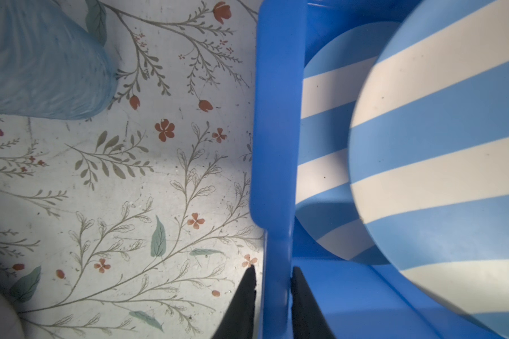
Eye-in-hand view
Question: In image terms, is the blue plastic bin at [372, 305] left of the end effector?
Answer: No.

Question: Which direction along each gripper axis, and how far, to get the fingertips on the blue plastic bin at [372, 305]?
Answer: 6.9 cm right; 4.6 cm down; 1.4 cm forward.

